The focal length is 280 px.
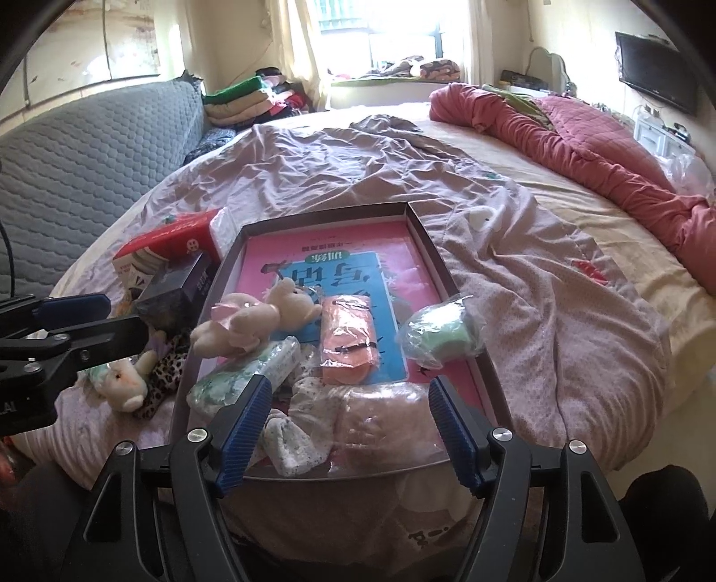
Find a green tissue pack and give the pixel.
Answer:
[246, 376]

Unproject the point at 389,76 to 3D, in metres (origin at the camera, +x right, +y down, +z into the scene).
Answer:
(0.397, -2.492, 2.205)

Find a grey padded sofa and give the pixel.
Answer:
(90, 152)

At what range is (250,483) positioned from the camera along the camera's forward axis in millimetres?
157

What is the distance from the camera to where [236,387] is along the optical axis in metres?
0.146

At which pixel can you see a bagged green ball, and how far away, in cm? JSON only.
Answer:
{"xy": [441, 334], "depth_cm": 17.6}

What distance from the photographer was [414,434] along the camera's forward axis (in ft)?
0.463

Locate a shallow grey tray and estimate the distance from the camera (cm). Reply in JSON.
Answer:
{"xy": [322, 215], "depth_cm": 34.3}

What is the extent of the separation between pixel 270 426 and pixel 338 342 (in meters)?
0.073

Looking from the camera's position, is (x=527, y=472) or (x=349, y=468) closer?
(x=527, y=472)

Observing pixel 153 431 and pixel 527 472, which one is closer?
pixel 527 472

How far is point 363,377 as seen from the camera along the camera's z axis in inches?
6.76

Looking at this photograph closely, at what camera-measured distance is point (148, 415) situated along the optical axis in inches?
7.36

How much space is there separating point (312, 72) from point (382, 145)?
2148 mm

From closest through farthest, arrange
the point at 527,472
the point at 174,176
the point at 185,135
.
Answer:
the point at 527,472 < the point at 174,176 < the point at 185,135

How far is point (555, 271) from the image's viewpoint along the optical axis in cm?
24.3

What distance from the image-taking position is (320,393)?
0.172 metres

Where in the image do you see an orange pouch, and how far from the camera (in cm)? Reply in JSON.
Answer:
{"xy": [349, 340], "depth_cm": 18.9}

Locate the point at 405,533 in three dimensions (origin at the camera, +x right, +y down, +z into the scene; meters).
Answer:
(0.037, 0.161, 0.144)

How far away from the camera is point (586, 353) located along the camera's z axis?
0.184m

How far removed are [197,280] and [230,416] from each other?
0.209m

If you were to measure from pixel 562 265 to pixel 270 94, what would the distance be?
6.620 ft

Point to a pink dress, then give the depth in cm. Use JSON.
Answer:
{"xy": [224, 313], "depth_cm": 18.1}
